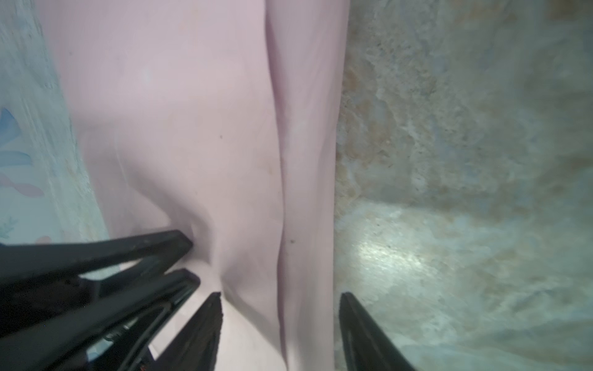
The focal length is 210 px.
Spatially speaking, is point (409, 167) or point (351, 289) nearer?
point (409, 167)

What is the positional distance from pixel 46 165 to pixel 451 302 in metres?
0.63

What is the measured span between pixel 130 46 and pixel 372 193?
0.13 metres

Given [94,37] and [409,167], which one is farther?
[409,167]

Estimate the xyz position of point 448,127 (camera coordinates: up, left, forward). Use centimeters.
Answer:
(2.7, -8.2, 10.2)

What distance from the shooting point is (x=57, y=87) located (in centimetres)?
28.8

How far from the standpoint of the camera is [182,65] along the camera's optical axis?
0.07 metres

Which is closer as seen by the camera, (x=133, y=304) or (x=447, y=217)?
(x=133, y=304)

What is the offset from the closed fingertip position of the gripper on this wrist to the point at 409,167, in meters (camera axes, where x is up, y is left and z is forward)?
(0.060, -0.072, 0.020)

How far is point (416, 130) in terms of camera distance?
0.11m

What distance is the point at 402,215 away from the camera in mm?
122

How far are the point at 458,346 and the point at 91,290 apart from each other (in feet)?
0.69

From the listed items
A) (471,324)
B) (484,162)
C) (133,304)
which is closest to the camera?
(133,304)

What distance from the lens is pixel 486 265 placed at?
4.30 inches

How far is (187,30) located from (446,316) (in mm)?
188

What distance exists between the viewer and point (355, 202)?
0.13 metres

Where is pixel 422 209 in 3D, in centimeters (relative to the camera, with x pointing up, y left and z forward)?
(-1.3, -7.9, 11.6)

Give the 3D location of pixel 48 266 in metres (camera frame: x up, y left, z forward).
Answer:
(-0.027, 0.084, 0.075)

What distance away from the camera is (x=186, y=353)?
6.2 cm

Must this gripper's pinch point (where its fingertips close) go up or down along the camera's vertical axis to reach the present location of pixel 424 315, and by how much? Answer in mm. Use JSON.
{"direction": "down", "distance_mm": 27}

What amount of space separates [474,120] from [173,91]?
13.1 centimetres

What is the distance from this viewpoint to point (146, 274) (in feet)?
0.32

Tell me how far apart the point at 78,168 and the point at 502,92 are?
481mm

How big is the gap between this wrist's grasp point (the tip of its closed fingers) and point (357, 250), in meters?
0.07

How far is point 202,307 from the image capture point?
0.08m

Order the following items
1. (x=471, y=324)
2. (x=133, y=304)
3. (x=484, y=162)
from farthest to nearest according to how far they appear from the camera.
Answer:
(x=471, y=324) > (x=484, y=162) > (x=133, y=304)

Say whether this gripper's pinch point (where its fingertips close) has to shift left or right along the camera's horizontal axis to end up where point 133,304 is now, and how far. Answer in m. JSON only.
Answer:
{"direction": "left", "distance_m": 0.052}
